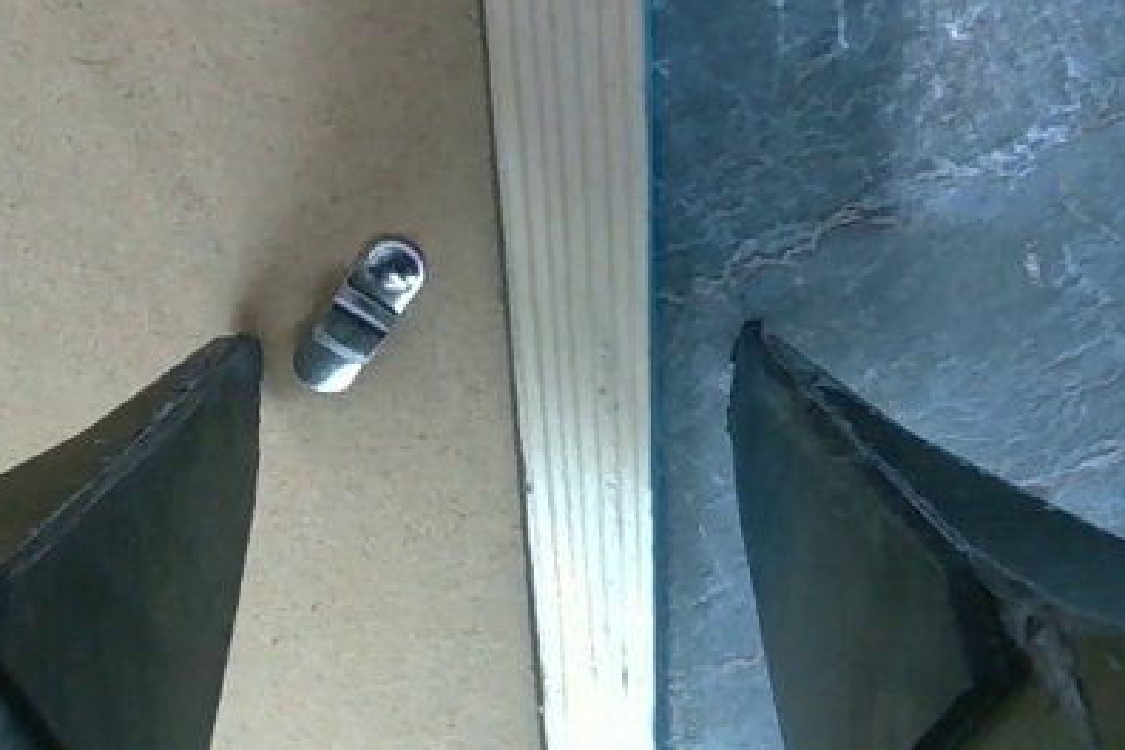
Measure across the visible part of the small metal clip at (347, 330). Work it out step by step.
Actual size ≈ 2.2 cm
Edge pixels: (308, 386), (411, 242)
Size in pixels = √((411 − 308)² + (386 − 242)²) = 177 px
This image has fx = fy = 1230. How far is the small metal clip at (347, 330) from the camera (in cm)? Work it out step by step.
Depth = focal length × actual size ÷ size in pixels = 1230 × 2.2 ÷ 177 = 15.3 cm
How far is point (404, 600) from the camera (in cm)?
17.4
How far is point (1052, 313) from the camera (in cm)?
14.7
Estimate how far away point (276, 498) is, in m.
0.168
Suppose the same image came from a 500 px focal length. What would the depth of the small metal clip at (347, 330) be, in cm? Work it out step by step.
Depth = focal length × actual size ÷ size in pixels = 500 × 2.2 ÷ 177 = 6.2 cm
